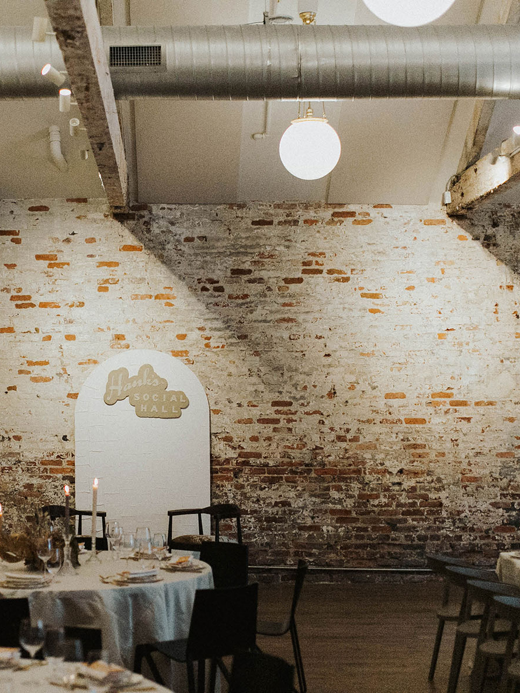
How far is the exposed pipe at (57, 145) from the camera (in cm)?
672.7
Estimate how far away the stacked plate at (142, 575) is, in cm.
407.0
